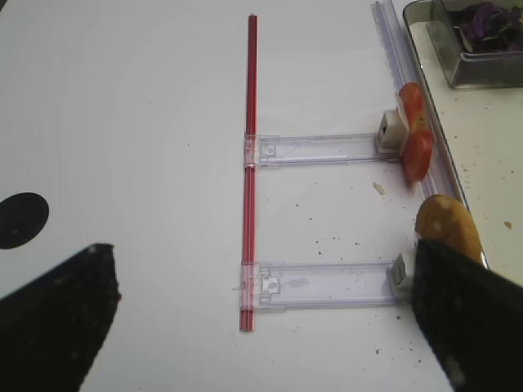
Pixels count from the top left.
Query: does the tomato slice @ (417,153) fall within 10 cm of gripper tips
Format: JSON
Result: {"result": false}
